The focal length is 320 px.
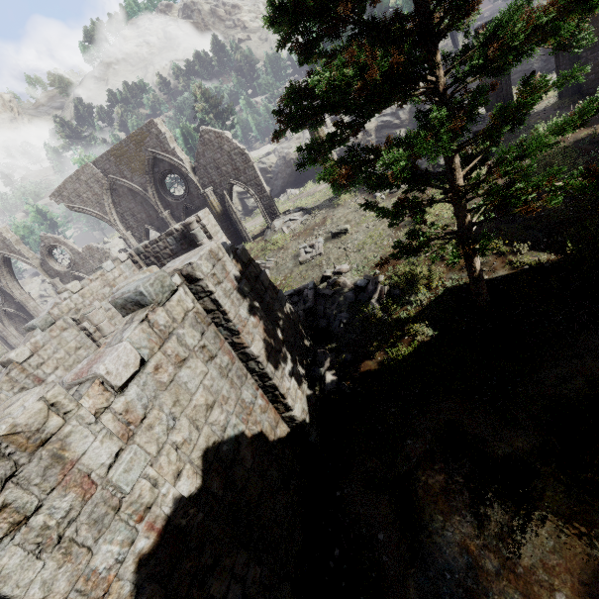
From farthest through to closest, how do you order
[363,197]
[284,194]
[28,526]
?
[284,194]
[363,197]
[28,526]

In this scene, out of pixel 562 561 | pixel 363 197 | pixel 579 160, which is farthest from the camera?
pixel 363 197

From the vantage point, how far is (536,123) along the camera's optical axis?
14368mm

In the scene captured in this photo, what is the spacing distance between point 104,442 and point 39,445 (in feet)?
1.92

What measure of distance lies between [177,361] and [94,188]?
2384 cm

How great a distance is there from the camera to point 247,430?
19.9 feet

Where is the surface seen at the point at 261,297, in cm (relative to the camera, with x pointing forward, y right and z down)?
(866, -103, -6)

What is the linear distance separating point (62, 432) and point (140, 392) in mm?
1327

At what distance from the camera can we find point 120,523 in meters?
3.06

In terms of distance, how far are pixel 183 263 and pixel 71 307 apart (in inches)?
430

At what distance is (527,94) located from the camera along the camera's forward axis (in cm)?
578

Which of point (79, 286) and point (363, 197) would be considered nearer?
point (79, 286)

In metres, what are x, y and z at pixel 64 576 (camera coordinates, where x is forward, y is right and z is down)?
(2.55, -1.89, 2.23)

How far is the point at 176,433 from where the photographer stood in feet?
14.8

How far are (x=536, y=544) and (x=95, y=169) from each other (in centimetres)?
2824

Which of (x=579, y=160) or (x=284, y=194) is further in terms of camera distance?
(x=284, y=194)

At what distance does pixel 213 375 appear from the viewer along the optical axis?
567cm

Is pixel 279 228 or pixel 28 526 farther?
pixel 279 228

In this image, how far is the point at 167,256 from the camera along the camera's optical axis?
56.9ft

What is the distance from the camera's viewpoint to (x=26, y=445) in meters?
2.60

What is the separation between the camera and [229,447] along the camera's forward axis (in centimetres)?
544

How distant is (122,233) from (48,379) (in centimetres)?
1559

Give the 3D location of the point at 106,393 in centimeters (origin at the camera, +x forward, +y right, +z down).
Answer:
(377, -230, 112)
